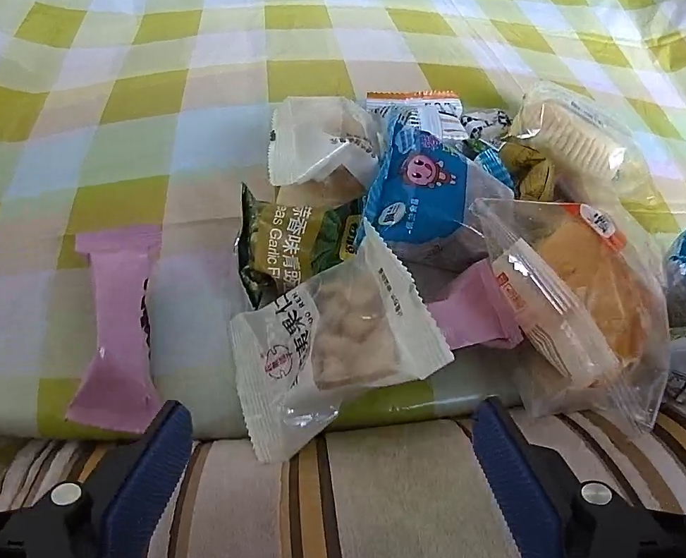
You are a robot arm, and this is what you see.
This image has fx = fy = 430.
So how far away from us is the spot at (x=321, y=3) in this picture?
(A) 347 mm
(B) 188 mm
(A) 347 mm
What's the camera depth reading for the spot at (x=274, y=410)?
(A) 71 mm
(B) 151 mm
(B) 151 mm
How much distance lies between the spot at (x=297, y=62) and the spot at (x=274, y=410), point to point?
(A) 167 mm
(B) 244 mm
(B) 244 mm
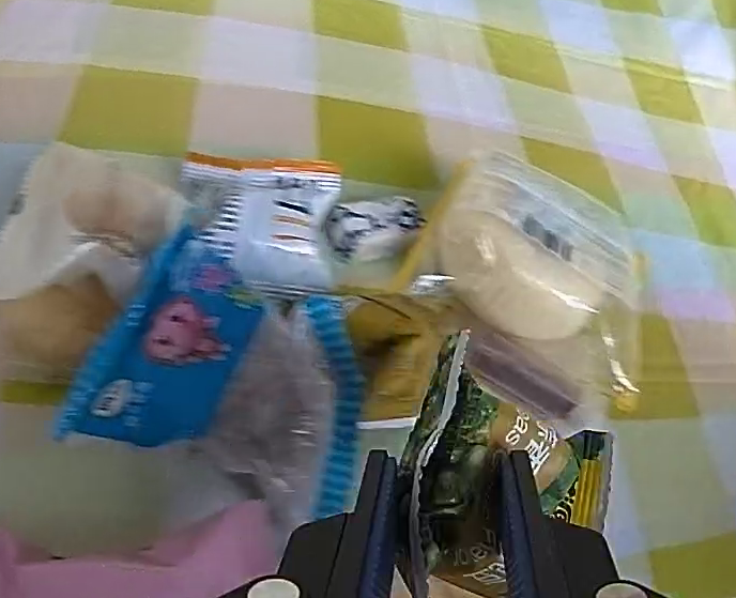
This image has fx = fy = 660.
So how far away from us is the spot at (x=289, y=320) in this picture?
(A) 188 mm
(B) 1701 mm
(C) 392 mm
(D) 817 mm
(A) 188 mm
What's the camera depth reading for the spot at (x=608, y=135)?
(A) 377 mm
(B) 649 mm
(A) 377 mm
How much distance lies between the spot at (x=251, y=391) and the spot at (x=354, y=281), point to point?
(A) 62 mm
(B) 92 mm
(B) 92 mm
